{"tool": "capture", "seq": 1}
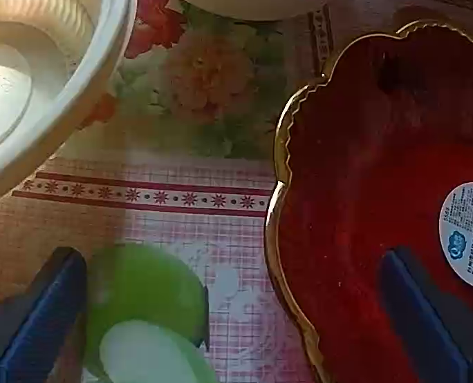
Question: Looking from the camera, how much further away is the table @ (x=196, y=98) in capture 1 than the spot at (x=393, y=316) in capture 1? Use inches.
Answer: I'd say 2.0 in.

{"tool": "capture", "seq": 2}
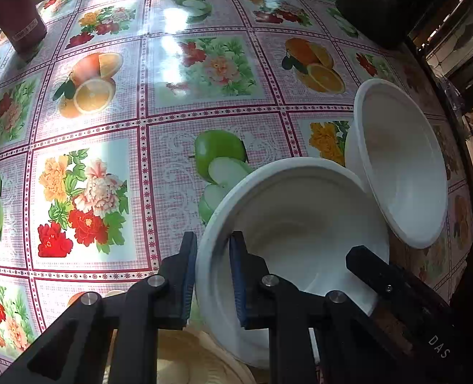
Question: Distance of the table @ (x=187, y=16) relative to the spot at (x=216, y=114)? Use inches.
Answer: Around 6.1 in, point to point.

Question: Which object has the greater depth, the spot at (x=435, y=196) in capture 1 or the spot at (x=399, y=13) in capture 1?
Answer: Probably the spot at (x=399, y=13) in capture 1.

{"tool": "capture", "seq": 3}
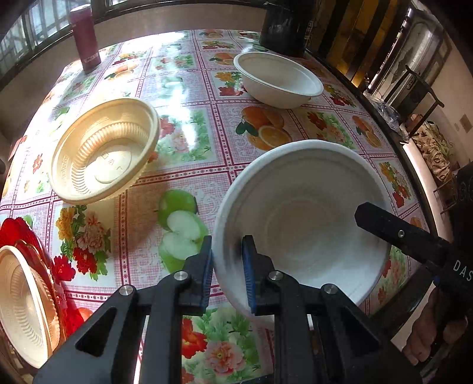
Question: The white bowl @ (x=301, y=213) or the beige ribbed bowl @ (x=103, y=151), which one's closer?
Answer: It looks like the white bowl is nearer.

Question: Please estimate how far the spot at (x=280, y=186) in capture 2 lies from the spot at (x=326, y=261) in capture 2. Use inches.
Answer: It's about 2.8 in.

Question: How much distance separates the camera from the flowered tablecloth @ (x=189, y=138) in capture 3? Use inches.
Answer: The camera is 8.6 in from the flowered tablecloth @ (x=189, y=138) in capture 3.

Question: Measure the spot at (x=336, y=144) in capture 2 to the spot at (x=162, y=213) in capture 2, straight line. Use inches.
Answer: That's roughly 6.5 in.

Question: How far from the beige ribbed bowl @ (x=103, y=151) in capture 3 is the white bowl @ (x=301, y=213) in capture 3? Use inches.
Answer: About 9.6 in, straight-line.

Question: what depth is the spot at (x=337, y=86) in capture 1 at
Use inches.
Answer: I'd say 5.2 in.

